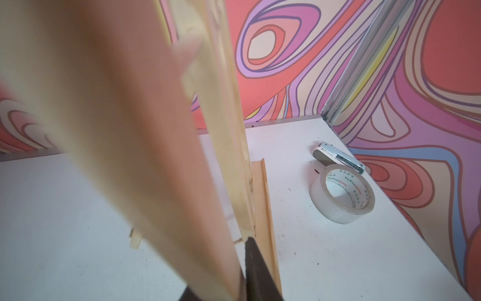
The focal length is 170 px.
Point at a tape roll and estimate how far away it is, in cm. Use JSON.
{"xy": [341, 192], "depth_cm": 36.0}
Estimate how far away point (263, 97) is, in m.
0.456
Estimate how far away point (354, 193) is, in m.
0.344
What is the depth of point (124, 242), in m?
0.278
